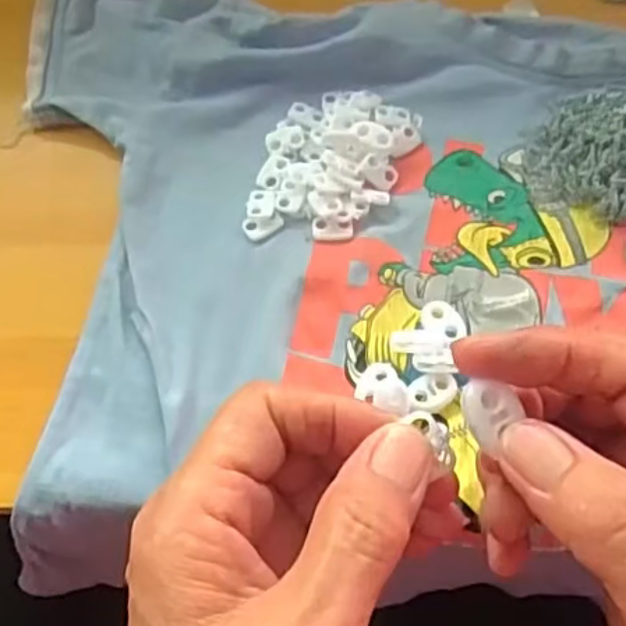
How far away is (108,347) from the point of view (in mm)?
328

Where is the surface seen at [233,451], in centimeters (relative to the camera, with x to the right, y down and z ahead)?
(-2.0, 3.6, 20.0)

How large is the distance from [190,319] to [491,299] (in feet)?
0.429

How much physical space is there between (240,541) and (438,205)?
8.54 inches

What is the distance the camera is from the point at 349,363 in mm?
328

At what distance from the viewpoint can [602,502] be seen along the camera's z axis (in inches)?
7.16

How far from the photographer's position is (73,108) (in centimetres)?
37.7

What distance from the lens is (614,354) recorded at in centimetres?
19.8

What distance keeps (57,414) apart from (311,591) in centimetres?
17.7

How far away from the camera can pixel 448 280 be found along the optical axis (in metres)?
0.346

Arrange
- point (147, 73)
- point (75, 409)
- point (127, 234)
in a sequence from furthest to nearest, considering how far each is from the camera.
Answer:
point (147, 73)
point (127, 234)
point (75, 409)

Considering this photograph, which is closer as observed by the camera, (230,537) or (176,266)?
(230,537)

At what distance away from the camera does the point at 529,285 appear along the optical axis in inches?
13.57

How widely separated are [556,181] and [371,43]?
114mm

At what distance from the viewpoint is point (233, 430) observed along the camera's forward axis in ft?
0.668

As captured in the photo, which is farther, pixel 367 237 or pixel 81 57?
pixel 81 57

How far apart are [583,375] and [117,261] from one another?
0.217 meters

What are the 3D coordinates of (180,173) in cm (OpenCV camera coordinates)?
(-6.3, -6.6, 36.7)

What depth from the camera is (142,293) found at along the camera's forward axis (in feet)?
1.112

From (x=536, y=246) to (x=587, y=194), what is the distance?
0.119ft

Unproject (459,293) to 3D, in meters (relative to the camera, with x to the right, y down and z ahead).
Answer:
(0.064, -0.009, 0.342)

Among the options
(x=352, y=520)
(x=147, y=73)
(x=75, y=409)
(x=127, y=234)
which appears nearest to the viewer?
(x=352, y=520)

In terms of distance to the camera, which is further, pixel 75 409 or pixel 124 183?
pixel 124 183
